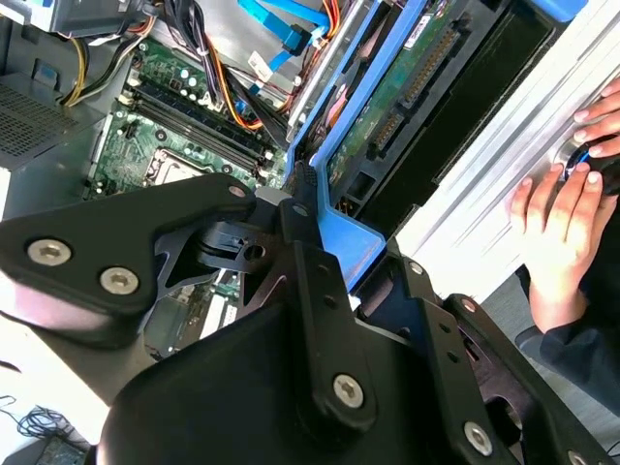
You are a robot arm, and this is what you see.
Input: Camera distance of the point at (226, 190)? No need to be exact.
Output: 110 millimeters
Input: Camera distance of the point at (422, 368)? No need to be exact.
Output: 86 millimeters
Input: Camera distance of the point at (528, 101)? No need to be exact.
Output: 399 millimeters
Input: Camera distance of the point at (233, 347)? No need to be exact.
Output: 71 millimeters
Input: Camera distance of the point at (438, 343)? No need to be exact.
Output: 89 millimeters
